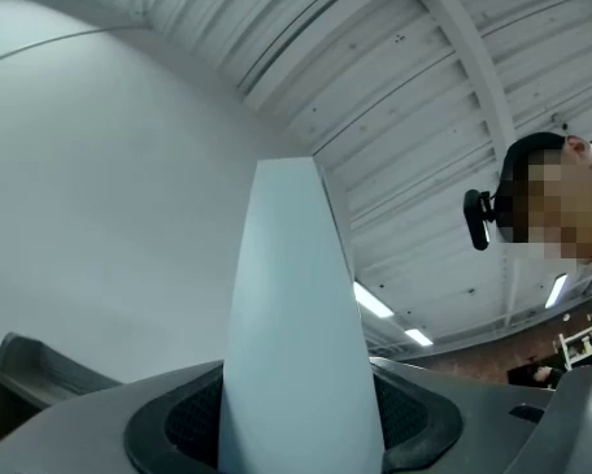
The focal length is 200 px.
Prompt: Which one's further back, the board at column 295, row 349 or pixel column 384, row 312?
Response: Looking at the board at column 295, row 349 and pixel column 384, row 312, the one further back is pixel column 384, row 312.

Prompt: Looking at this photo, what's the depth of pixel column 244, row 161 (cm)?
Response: From where the picture was taken, pixel column 244, row 161 is about 82.8 cm away.

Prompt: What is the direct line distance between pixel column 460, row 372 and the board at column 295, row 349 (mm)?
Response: The segment joining pixel column 460, row 372 and the board at column 295, row 349 has a length of 5658 mm.

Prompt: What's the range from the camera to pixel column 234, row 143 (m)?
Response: Measured from the camera, pixel column 234, row 143 is 0.838 m away.

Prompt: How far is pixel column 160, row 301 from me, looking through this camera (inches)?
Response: The camera is separated from pixel column 160, row 301 by 14.2 in.

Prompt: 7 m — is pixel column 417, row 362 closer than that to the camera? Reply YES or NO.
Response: YES

